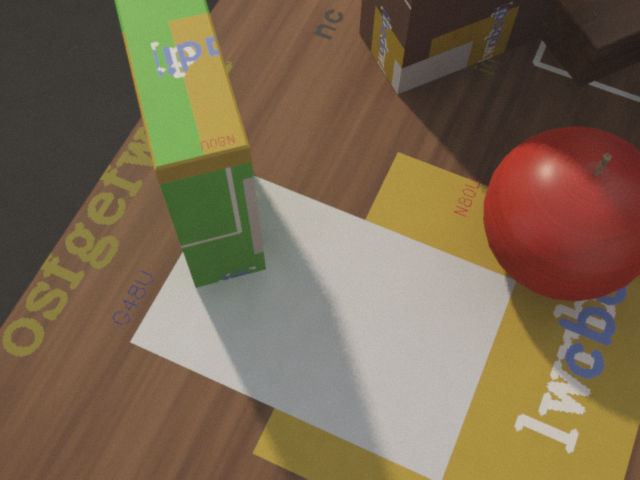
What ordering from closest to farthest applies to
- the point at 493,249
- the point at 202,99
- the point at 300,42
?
the point at 202,99 → the point at 493,249 → the point at 300,42

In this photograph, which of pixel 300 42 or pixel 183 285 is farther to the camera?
pixel 300 42

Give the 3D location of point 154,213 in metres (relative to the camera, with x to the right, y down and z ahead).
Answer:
(-0.067, -0.011, 0.322)

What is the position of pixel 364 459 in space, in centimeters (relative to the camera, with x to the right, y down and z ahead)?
(1.6, 7.7, 28.0)

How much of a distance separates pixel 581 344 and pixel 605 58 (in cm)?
12.4

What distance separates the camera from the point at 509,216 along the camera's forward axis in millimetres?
273

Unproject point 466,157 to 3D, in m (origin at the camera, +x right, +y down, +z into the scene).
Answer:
(0.061, -0.035, 0.334)

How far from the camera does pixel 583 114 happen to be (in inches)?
13.56

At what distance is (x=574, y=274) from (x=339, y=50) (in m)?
0.154

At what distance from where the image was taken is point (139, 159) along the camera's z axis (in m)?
0.333

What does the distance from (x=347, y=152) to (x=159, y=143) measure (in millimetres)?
119

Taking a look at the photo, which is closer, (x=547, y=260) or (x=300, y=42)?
(x=547, y=260)

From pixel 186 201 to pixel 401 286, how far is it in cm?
9.9

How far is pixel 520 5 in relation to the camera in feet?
1.087

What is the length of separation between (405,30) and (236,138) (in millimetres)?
112

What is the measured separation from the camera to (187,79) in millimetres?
242

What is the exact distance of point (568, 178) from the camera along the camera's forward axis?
0.866 feet

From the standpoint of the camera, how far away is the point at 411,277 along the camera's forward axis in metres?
0.310

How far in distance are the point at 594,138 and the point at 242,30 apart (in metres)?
0.169

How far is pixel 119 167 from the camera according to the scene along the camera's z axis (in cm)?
33.1

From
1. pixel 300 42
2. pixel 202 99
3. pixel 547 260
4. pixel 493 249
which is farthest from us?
pixel 300 42

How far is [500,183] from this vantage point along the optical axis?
28.0cm
